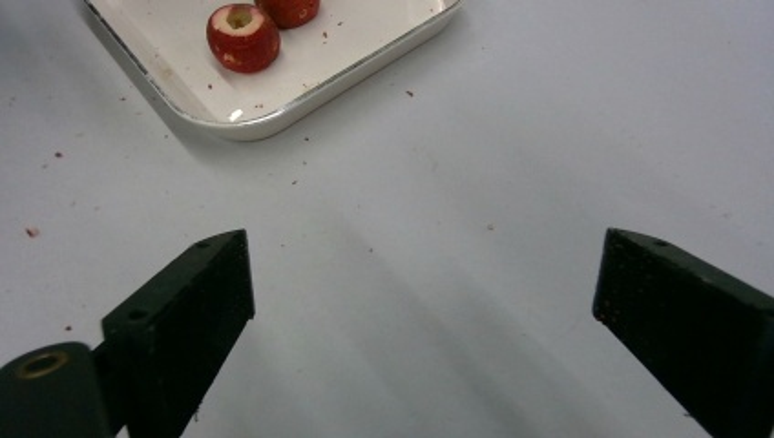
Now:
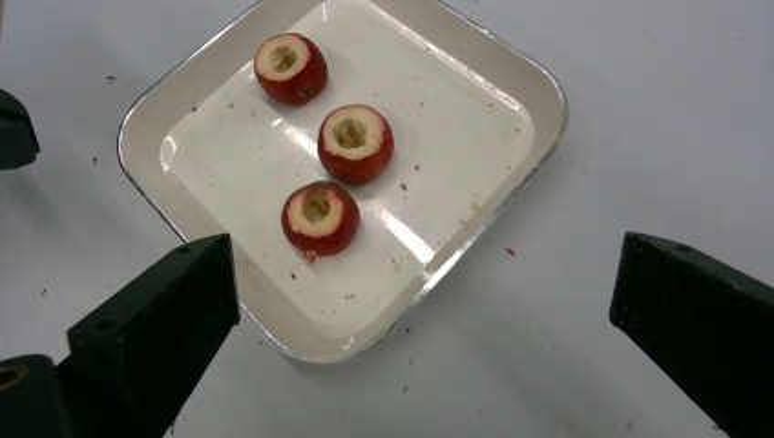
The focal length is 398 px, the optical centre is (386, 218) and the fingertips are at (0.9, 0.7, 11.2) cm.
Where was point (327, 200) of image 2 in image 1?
[251, 15]
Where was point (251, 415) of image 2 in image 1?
[141, 190]
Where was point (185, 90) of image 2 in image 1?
out of view
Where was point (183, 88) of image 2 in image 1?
out of view
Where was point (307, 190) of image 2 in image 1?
[234, 6]
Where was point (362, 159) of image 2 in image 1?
out of view
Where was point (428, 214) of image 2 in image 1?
[341, 57]
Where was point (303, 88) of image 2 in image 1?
out of view
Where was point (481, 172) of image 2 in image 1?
[393, 34]
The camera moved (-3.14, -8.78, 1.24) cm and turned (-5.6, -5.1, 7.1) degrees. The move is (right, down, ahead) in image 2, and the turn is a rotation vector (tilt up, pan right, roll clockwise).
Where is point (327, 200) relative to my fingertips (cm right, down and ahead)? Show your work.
Same point in image 1: (251, 15)
Lens distortion: small
Without the rotation = (251, 15) rotated by (5.6, 5.1, -7.1) degrees = (256, -13)
Disparity in y = -13 - 200 = -213 px
Pixels from centre = -13 - 218 = -231 px
Depth = (focal length * move down - pixels from centre * move ahead) / disparity = (398 * (-8.78) - (-231) * 1.24) / (-213) = (-3494.44 - (-286.44)) / (-213) = -3208 / (-213) = 15.1 cm
Right of the camera = (x - centre x) * depth / focal length = (327 - 386) * 15.1 / 398 = -2.2 cm
Down from the camera = (y - centre y) * depth / focal length = (200 - 218) * 15.1 / 398 = -0.7 cm
Offset = (right, down, depth) - fingertips = (-2.2, -0.7, 15.1) - (0.9, 0.7, 11.2) = (-3.1, -1.4, 3.9) cm
Between the fingers? no
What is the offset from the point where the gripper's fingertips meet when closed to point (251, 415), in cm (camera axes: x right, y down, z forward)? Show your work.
Same point in image 1: (141, 190)
Lens distortion: small
Without the rotation = (141, 190) rotated by (5.6, 5.1, -7.1) degrees = (182, 180)
Disparity in y = 180 - 415 = -235 px
Pixels from centre = 180 - 218 = -38 px
Depth = (focal length * move down - pixels from centre * move ahead) / disparity = (398 * (-8.78) - (-38) * 1.24) / (-235) = (-3494.44 - (-47.12)) / (-235) = -3447.32 / (-235) = 14.7 cm
Right of the camera = (x - centre x) * depth / focal length = (251 - 386) * 14.7 / 398 = -5.0 cm
Down from the camera = (y - centre y) * depth / focal length = (415 - 218) * 14.7 / 398 = 7.3 cm
Offset = (right, down, depth) - fingertips = (-5.0, 7.3, 14.7) - (0.9, 0.7, 11.2) = (-5.9, 6.6, 3.5) cm
Between the fingers? no
